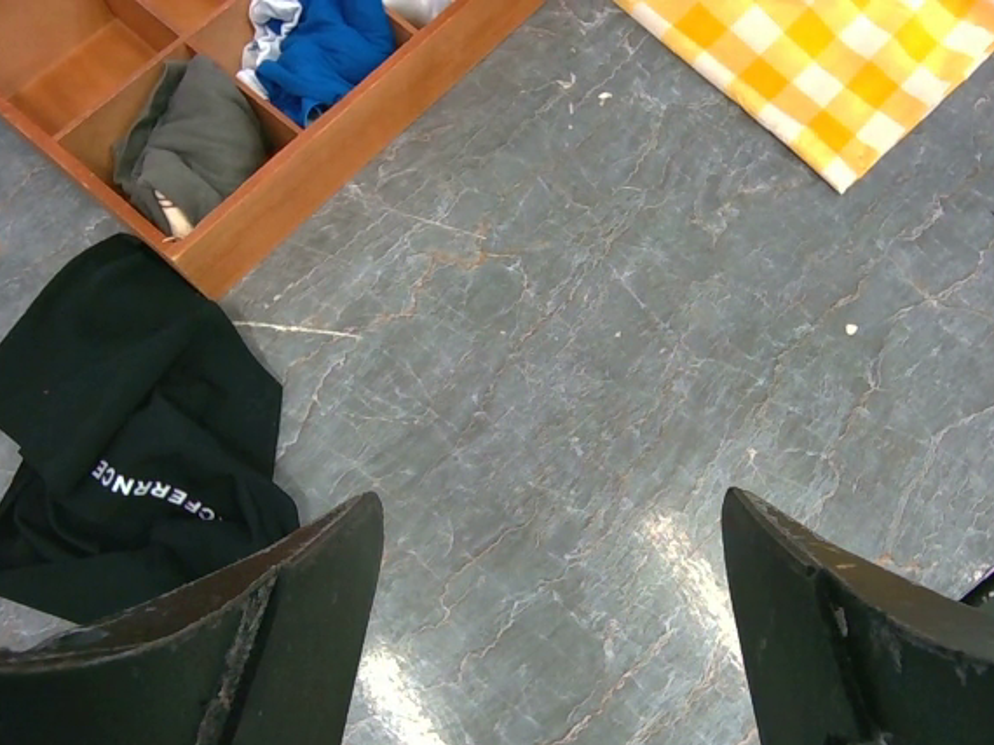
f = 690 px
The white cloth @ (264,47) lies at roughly 36 cm from the camera.
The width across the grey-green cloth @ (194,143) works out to 8 cm.
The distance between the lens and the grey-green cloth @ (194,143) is 33 cm.
